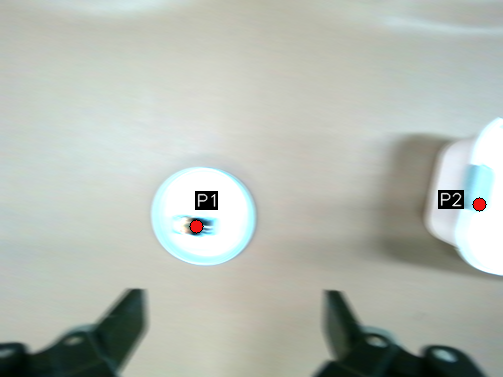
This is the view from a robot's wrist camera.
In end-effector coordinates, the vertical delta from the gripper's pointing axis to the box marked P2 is 0.8 inches up.
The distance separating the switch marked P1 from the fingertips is 16.2 inches.
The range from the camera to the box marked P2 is 17.2 inches.
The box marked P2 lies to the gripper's right.
